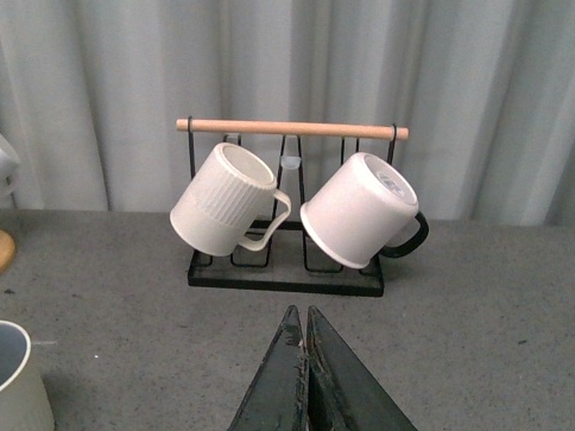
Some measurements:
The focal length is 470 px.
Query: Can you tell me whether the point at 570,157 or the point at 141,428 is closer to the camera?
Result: point at 141,428
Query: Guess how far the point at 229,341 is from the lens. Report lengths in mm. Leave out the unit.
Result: 470
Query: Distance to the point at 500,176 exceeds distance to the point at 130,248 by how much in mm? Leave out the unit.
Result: 111
